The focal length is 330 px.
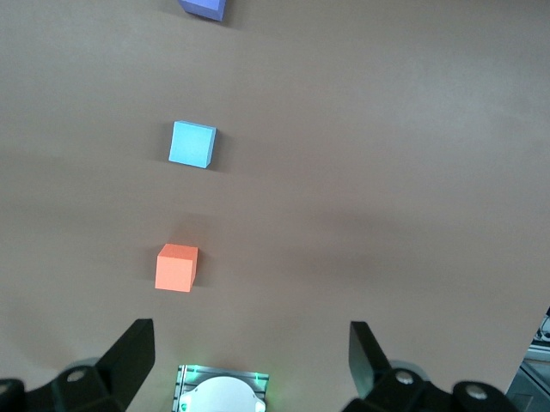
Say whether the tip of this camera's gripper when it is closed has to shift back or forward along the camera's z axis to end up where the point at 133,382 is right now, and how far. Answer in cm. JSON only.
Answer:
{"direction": "back", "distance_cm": 3.6}

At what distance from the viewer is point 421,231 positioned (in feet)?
2.124

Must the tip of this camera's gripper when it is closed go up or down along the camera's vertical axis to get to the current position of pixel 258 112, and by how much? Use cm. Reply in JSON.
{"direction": "up", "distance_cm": 22.2}

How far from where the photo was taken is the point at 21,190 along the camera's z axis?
57.3 centimetres

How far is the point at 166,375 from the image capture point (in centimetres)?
70.1

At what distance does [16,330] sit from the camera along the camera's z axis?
64.7 centimetres

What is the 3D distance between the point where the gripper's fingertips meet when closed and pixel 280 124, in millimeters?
457

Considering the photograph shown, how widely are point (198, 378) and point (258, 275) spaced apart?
0.914 feet

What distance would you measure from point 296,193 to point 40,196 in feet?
1.482

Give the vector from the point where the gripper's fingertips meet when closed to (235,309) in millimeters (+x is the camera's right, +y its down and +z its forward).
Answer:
(-72, 145, 503)

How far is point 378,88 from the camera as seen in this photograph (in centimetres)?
56.8

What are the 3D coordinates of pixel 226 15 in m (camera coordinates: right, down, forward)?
(-0.080, -0.304, 0.521)

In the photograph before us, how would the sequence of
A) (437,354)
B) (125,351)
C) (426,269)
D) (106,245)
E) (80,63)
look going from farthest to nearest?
(437,354)
(426,269)
(106,245)
(80,63)
(125,351)

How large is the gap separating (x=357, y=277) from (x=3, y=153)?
672 millimetres

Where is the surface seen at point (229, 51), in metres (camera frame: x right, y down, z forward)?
(-0.077, -0.254, 0.536)

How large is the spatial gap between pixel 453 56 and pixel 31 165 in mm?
744

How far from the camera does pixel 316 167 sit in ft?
1.963

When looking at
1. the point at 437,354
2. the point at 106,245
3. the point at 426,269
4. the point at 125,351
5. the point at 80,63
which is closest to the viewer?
the point at 125,351

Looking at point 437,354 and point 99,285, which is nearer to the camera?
point 99,285

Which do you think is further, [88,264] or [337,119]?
[88,264]

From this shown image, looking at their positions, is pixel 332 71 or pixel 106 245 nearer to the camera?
pixel 332 71

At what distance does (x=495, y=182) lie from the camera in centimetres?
63.0

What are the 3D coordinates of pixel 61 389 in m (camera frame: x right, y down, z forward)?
(-0.065, 0.055, 0.100)

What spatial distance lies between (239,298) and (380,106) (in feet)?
1.465

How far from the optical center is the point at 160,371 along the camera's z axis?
2.285ft

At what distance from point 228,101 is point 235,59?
2.65 inches

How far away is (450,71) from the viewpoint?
0.568 meters
